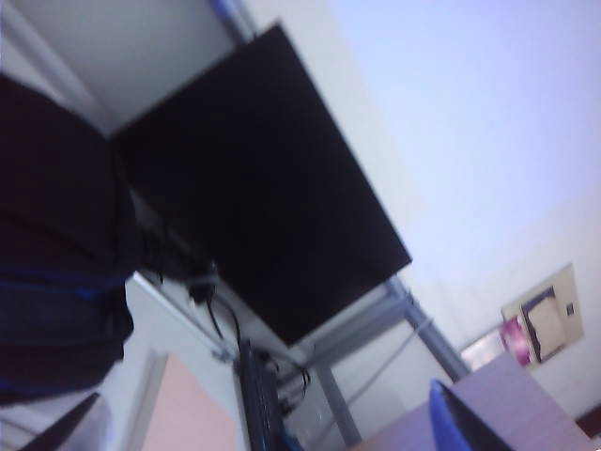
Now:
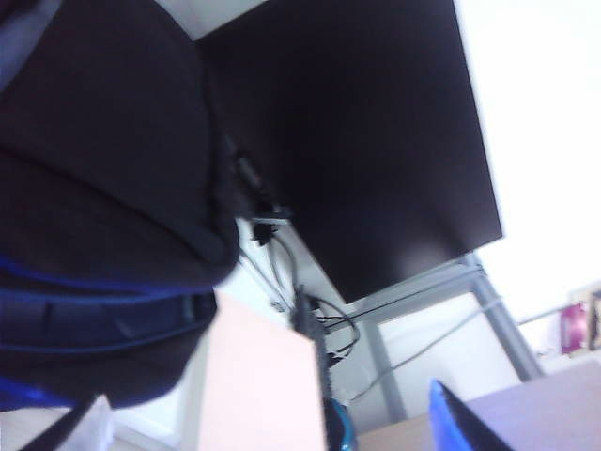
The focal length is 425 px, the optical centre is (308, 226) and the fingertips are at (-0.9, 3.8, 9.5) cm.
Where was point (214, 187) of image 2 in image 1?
[117, 225]
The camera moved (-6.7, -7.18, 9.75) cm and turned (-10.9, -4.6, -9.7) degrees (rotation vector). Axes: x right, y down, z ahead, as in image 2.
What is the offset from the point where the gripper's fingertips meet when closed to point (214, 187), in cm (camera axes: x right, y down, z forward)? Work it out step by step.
Match in image 1: (117, 225)
Lens distortion: small
Without the rotation = (117, 225) rotated by (10.9, 4.6, 9.7) degrees = (162, 115)
Disparity in y = 115 − 187 = -72 px
Pixels from centre = 115 − 226 = -111 px
Depth = (focal length × move down − pixels from centre × move ahead) ÷ disparity = (425 × (-7.18) − (-111) × 9.75) ÷ (-72) = (-3051.5 − (-1082.25)) ÷ (-72) = -1969.25 ÷ (-72) = 27.4 cm
Right of the camera = (x − centre x) × depth ÷ focal length = (214 − 308) × 27.4 ÷ 425 = -6.1 cm
Down from the camera = (y − centre y) × depth ÷ focal length = (187 − 226) × 27.4 ÷ 425 = -2.5 cm
Offset = (right, down, depth) − fingertips = (-6.1, -2.5, 27.4) − (-0.9, 3.8, 9.5) = (-5.2, -6.3, 17.9) cm
Between the fingers? no
